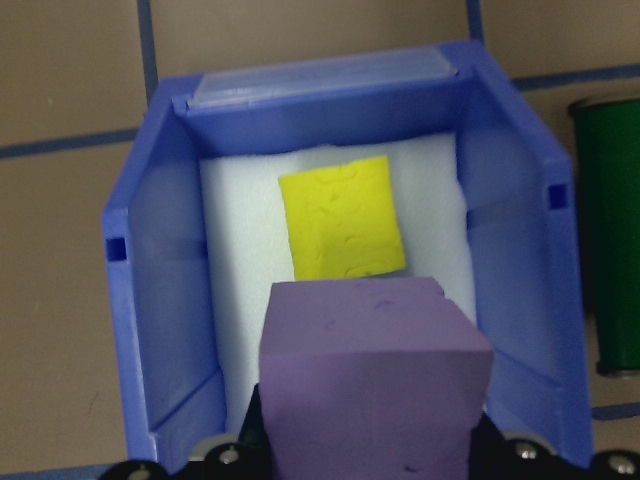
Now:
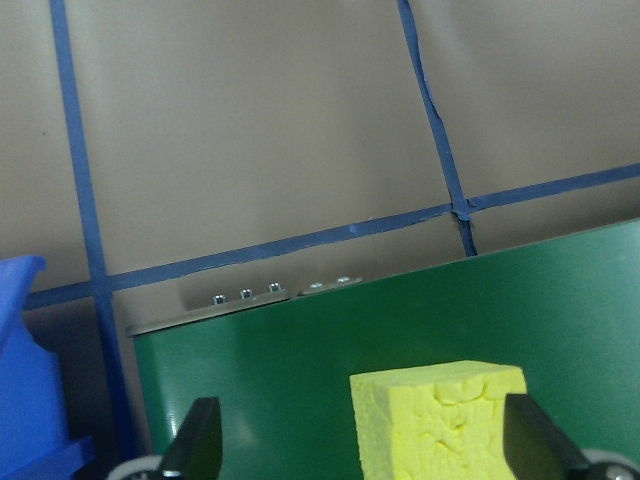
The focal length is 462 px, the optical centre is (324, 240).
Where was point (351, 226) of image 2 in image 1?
out of view
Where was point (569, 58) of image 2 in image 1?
out of view
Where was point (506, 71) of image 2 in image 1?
out of view
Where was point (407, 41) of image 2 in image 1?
out of view
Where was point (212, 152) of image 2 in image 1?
out of view
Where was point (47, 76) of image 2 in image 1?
out of view
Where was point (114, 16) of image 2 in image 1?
out of view
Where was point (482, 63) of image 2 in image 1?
out of view
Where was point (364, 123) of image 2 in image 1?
out of view
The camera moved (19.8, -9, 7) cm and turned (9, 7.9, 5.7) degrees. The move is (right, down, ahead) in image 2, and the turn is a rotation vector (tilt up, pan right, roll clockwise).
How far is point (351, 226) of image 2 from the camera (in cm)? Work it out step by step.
Match in image 1: out of view, so can't triangulate
Depth by eye ≈ 31.4 cm
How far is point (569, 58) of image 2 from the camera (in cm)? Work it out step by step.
Match in image 1: out of view, so can't triangulate
Depth by eye ≈ 35.2 cm
